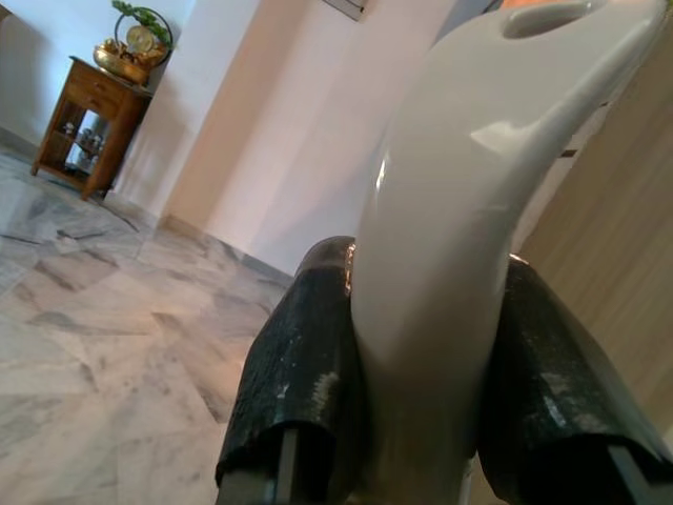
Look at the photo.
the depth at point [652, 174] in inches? 33.8 inches
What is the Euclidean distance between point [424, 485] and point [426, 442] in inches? 0.3 inches
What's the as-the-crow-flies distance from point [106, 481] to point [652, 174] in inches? 52.9 inches
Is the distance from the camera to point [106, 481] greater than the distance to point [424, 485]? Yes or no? yes
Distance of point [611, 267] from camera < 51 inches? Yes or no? yes
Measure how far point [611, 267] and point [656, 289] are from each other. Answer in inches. 3.8 inches
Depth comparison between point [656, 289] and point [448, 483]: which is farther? point [656, 289]
